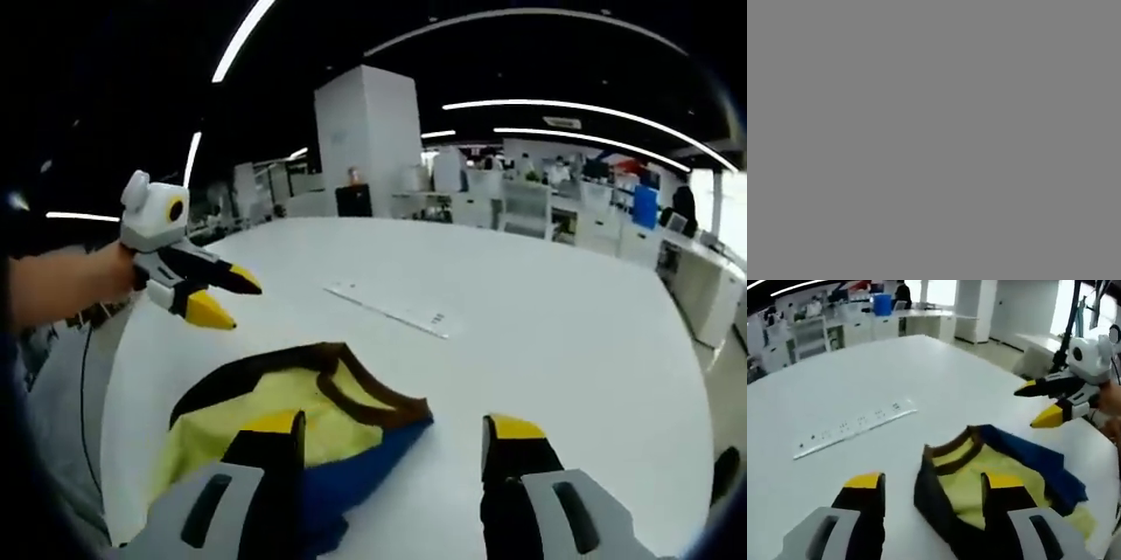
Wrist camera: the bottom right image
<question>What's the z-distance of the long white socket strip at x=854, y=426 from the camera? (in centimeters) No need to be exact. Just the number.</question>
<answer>30</answer>
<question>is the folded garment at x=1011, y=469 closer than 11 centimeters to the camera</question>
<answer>No.</answer>
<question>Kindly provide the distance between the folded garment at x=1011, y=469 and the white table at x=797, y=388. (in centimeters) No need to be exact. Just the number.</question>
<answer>60</answer>
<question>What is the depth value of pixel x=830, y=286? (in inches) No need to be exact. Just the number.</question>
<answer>131</answer>
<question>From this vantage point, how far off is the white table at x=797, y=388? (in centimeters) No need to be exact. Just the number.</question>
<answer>38</answer>
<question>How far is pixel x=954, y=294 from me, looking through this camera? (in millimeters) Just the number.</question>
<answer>3801</answer>
